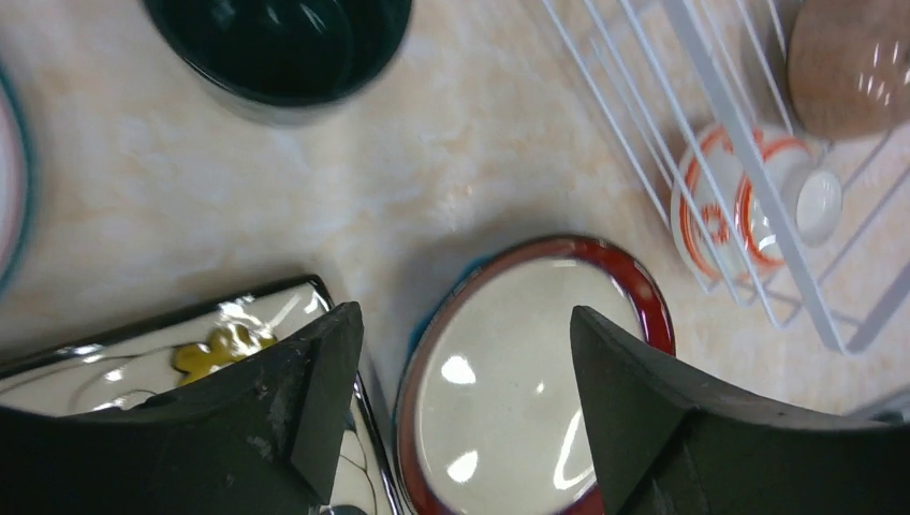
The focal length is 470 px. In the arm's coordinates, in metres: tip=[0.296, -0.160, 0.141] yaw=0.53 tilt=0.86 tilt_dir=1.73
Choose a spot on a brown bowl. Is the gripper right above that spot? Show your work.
Brown bowl: at (848, 65)
Spot straight below the gripper: (375, 274)
Gap right in the picture ≈ 0.295 m
Gap up in the picture ≈ 0.134 m
Picture right, in the arm's axes = (cos(yaw), sin(yaw)) = (cos(0.53), sin(0.53)) = (0.863, 0.506)
Picture up, in the arm's axes = (-sin(yaw), cos(yaw)) = (-0.506, 0.863)
Move = gap right * picture right + gap up * picture up = 0.295 * (0.863, 0.506) + 0.134 * (-0.506, 0.863) = (0.187, 0.265) m
Target = tip + move = (0.296, -0.160) + (0.187, 0.265) = (0.483, 0.105) m
Length of the move = sqrt(0.187^2 + 0.265^2) = 0.324 m
Lined up (within 0.02 m)? 0.324 >= 0.02, so no
